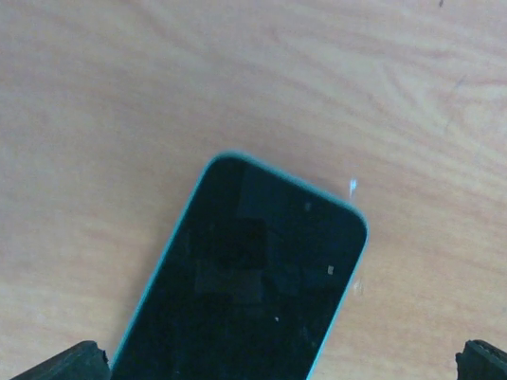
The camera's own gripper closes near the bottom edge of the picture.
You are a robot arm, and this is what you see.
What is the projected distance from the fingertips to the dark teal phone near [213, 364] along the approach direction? Approximately 1.3 in.
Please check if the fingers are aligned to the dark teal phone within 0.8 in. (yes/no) no
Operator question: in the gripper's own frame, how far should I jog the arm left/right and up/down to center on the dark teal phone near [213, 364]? Left by 1.0 in and down by 1.3 in.
